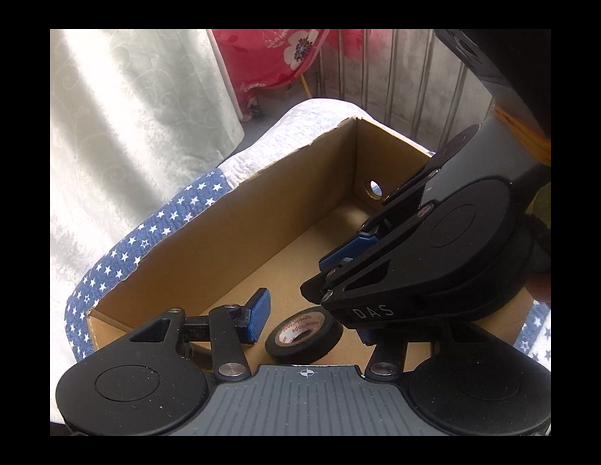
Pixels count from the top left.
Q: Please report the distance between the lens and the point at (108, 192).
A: ~61.2cm
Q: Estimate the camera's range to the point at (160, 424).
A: ~3.7cm
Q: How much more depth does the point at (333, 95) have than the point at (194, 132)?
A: ~34.9cm
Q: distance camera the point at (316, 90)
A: ~120.1cm
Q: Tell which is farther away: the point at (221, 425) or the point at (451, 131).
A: the point at (451, 131)
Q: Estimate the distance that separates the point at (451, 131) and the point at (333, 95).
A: ~64.7cm
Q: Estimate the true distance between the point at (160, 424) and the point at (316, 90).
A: ~140.9cm
